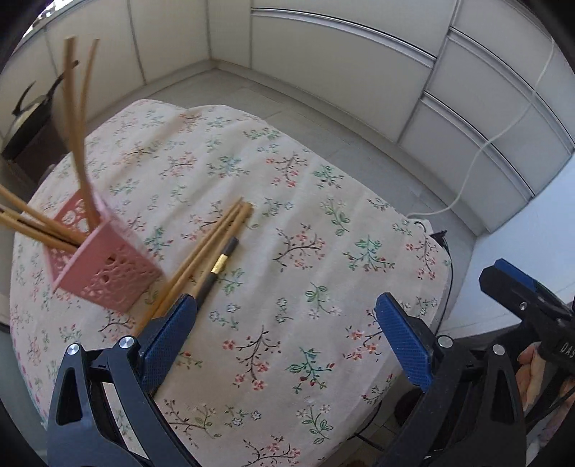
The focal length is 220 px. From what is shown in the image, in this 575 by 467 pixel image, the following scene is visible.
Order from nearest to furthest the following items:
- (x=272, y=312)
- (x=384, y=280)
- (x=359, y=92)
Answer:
(x=272, y=312) < (x=384, y=280) < (x=359, y=92)

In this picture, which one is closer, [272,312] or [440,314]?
[272,312]

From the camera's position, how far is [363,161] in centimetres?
67.1

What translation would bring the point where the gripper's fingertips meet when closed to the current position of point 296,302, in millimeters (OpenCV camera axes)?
(8, 27, 67)

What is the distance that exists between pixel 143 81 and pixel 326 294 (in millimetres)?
1264

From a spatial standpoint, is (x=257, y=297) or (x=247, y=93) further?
(x=247, y=93)

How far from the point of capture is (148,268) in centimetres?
17.7

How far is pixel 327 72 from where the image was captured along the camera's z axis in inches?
23.08

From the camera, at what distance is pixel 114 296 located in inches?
5.88

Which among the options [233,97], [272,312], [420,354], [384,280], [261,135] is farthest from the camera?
[233,97]

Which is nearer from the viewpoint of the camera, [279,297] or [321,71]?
[279,297]

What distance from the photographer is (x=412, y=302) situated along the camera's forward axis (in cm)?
20.1

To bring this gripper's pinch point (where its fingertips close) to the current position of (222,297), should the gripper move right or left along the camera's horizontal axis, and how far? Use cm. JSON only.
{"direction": "left", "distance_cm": 6.0}

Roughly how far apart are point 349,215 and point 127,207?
27.7 centimetres

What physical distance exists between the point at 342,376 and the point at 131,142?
43.2 centimetres

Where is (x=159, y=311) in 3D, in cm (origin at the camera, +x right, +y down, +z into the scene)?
(-12.1, 7.3, 17.5)

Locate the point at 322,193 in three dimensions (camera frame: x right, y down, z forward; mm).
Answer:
(41, -49, 253)

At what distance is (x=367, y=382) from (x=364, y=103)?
2.349ft

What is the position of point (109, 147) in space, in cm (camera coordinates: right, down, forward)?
(-31.5, -15.4, 27.3)

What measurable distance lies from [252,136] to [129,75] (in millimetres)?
1025

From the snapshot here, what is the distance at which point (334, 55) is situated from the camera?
517mm

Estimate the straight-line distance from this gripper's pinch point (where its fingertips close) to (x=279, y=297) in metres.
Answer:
0.072

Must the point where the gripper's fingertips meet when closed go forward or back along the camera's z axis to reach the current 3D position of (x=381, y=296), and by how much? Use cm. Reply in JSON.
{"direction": "back", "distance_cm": 2.6}

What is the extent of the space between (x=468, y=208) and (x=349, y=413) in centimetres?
70.6

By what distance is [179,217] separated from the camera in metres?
0.227

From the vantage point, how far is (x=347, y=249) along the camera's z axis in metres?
0.225

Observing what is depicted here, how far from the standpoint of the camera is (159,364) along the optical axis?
64 mm
